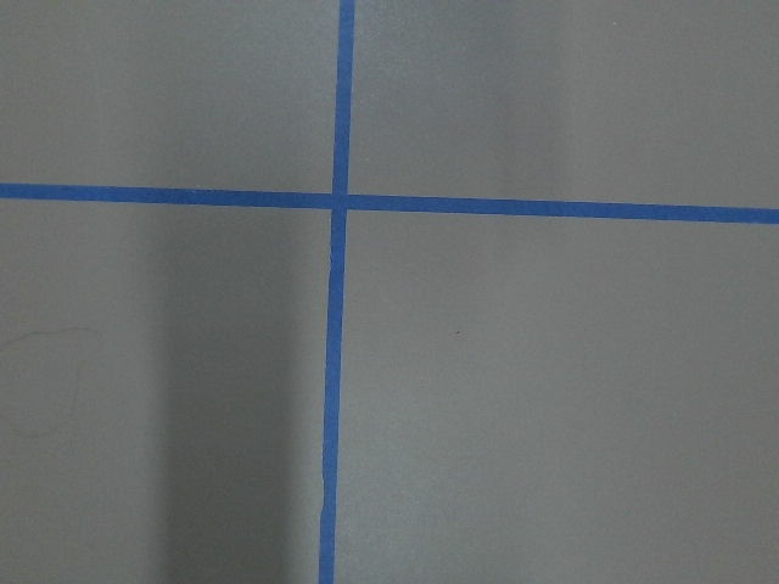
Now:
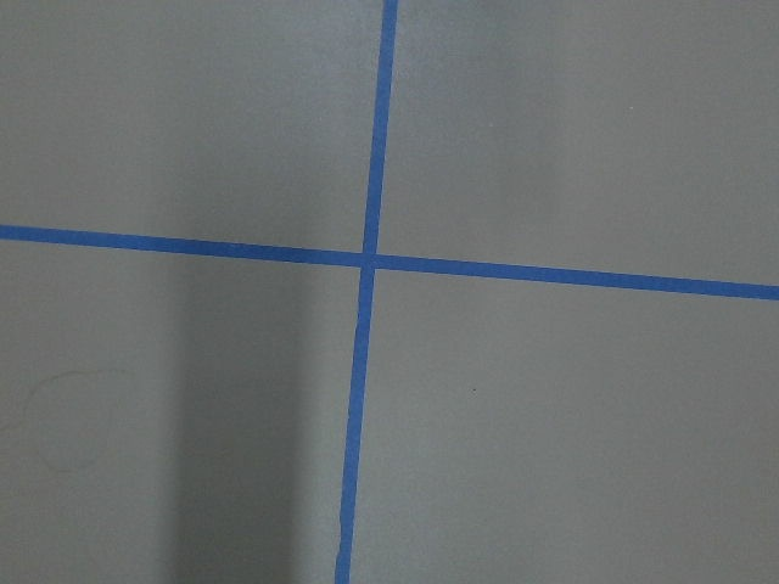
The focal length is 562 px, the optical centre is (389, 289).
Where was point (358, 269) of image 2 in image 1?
[329, 211]
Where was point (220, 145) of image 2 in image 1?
[179, 87]
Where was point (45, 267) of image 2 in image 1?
[7, 224]
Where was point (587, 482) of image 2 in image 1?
[580, 425]
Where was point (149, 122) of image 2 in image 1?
[103, 66]
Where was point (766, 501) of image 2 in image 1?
[774, 440]
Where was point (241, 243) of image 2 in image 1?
[206, 190]
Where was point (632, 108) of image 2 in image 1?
[616, 23]
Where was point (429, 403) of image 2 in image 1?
[409, 349]
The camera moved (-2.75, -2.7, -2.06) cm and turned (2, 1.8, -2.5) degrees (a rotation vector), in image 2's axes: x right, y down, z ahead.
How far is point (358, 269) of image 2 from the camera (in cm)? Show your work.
Same point in image 1: (329, 211)
Lens distortion: small
With the camera's turn undone = (329, 211) rotated by (-2, -1.8, 2.5) degrees = (314, 228)
Parallax in x = 314 - 358 = -44 px
Pixels from centre = 314 - 389 = -75 px
Depth = (focal length * move right - pixels from centre * move ahead) / parallax = (562 * (-2.75) - (-75) * (-2.06)) / (-44) = (-1545.5 - 154.5) / (-44) = -1700 / (-44) = 38.6 cm
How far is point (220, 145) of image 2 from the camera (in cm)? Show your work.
Same point in image 1: (179, 87)
Lens distortion: small
With the camera's turn undone = (179, 87) rotated by (-2, -1.8, 2.5) degrees = (170, 97)
Parallax in x = 170 - 220 = -50 px
Pixels from centre = 170 - 389 = -219 px
Depth = (focal length * move right - pixels from centre * move ahead) / parallax = (562 * (-2.75) - (-219) * (-2.06)) / (-50) = (-1545.5 - 451.14) / (-50) = -1996.64 / (-50) = 39.9 cm
